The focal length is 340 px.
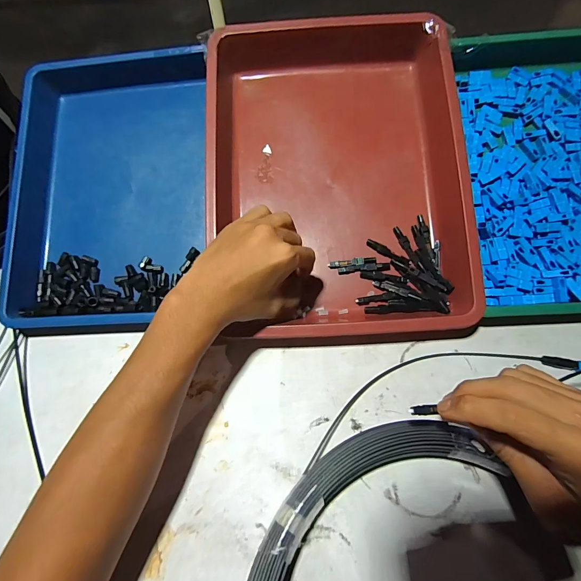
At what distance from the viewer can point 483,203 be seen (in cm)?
36.1

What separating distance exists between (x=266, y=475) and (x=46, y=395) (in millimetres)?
231

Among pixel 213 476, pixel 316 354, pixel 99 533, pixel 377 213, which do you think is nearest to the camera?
pixel 99 533

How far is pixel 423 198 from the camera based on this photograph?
14.89 inches

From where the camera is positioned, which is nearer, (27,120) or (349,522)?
(349,522)

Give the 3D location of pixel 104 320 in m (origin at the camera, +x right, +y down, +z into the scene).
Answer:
(-0.199, 0.032, 0.363)

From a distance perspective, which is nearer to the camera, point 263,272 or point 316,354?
point 263,272

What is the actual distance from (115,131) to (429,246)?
400mm

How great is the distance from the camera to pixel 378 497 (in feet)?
0.908

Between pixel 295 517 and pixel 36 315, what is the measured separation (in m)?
0.334

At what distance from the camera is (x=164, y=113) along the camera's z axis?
16.38 inches

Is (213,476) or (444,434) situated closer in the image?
(444,434)

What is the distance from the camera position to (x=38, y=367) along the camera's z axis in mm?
354

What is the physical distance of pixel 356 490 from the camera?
11.04 inches

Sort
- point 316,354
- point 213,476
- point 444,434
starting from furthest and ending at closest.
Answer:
point 316,354, point 213,476, point 444,434

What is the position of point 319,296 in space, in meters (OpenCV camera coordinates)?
(0.032, 0.007, 0.371)

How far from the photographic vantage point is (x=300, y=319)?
363 mm

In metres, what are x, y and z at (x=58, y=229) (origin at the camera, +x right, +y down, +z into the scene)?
(-0.279, -0.073, 0.406)

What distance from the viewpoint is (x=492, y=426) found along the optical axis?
0.664 ft

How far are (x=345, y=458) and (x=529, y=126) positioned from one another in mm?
419

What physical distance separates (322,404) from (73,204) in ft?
1.227

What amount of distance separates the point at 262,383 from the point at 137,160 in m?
0.305

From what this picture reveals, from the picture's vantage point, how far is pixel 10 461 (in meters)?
0.306
